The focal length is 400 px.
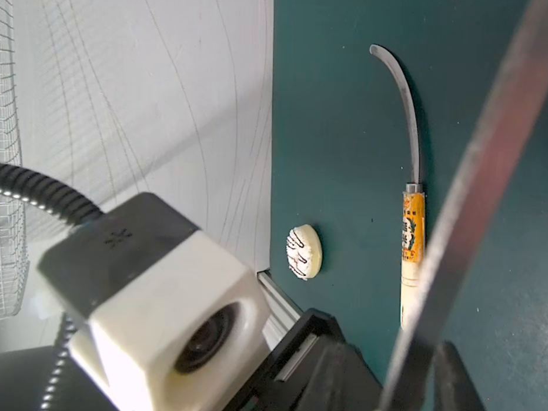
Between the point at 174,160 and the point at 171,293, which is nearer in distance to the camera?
the point at 171,293

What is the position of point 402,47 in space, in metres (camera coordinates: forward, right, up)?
(0.376, 0.131, 0.151)

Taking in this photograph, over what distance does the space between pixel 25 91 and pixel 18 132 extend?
1.98 inches

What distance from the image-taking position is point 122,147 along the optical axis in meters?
0.67

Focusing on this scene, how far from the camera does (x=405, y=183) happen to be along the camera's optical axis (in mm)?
394

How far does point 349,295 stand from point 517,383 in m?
0.24

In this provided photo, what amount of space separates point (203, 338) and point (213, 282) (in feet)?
0.05

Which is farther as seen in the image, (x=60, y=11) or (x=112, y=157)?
(x=112, y=157)

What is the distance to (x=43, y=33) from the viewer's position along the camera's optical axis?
1.977 ft

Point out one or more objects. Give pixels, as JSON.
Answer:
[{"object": "grey blade", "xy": [528, 56]}]

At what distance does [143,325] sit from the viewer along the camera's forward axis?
0.345 ft

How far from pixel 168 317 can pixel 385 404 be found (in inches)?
2.06

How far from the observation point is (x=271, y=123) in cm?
74.5

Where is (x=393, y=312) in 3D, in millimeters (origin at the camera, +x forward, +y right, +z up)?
(435, 134, -109)

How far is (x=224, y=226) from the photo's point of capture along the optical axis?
0.76 meters

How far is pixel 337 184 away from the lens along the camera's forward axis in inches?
20.32

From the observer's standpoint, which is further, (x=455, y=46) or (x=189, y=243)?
(x=455, y=46)

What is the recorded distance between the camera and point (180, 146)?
699 mm
